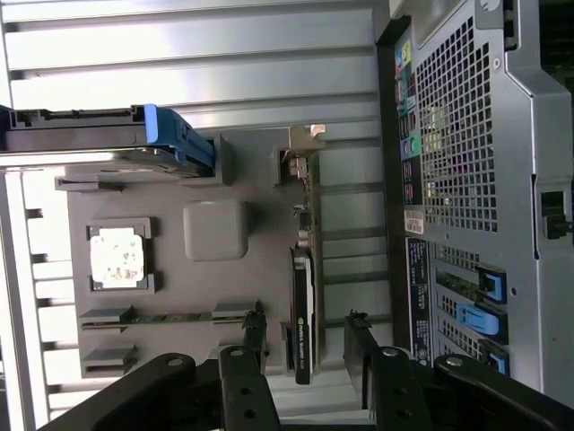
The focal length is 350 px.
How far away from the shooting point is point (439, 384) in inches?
3.82

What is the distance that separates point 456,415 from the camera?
0.095m

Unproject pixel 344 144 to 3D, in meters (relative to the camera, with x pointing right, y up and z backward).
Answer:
(0.052, 0.067, -0.310)

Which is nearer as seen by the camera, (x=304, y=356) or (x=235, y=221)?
(x=235, y=221)

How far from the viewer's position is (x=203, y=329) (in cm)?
30.8

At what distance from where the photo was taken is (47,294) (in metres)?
0.315

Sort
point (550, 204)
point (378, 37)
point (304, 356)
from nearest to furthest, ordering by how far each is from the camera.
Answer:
1. point (550, 204)
2. point (304, 356)
3. point (378, 37)

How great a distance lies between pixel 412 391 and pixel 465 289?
18.3 cm

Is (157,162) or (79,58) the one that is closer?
(157,162)

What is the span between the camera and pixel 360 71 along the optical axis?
1.004 ft

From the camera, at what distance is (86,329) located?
0.283 m

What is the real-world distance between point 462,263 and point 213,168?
19.1 centimetres

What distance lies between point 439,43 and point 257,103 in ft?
0.497

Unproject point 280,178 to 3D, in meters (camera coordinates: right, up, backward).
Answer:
(-0.004, 0.032, -0.272)

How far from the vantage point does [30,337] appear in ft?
1.038

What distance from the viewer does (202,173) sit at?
0.260m

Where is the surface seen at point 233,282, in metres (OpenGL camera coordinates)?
(-0.046, -0.055, -0.310)

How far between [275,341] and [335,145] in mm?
181

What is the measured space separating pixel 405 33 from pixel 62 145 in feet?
0.801

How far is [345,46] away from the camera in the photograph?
30.5cm

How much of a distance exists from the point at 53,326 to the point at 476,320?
34.1cm

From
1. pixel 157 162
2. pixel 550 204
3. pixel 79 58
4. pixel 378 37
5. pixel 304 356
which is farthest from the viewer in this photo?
pixel 79 58

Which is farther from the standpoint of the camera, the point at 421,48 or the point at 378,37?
the point at 378,37
